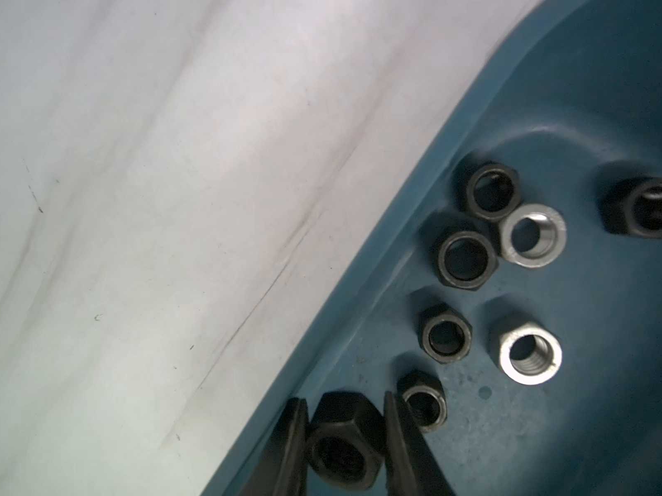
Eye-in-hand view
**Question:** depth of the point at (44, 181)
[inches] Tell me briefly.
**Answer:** About 6.2 inches from the camera.

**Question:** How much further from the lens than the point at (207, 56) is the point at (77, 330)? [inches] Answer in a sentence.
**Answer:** The point at (77, 330) is 1.2 inches farther back.

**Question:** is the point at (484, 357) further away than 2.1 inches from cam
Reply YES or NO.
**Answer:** YES

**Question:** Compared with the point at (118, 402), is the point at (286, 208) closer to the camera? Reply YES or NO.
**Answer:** YES

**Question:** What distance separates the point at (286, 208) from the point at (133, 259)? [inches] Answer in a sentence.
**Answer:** That's roughly 3.5 inches.

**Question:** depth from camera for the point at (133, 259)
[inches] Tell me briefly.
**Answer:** About 6.0 inches.

